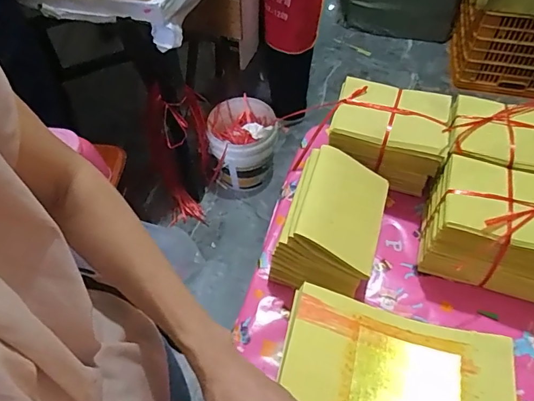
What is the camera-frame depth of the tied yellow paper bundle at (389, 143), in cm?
69.3
